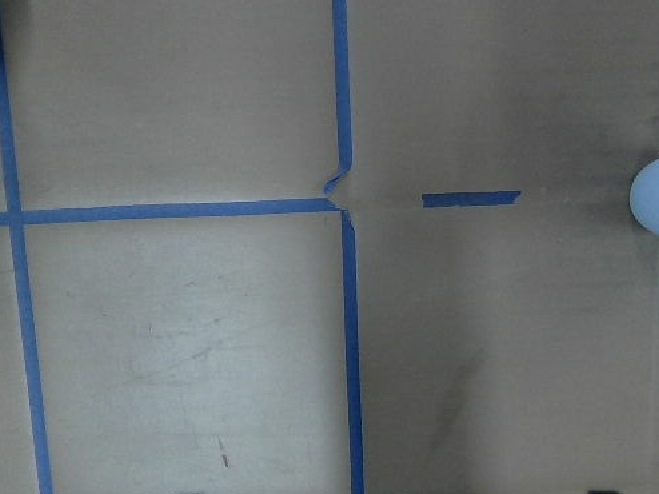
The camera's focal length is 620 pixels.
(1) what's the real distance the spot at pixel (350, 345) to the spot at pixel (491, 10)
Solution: 26.6 cm.
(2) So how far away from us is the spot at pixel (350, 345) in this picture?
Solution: 47.0 cm.
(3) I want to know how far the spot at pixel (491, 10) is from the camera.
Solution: 44.6 cm.
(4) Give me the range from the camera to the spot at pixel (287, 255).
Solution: 46.2 cm.
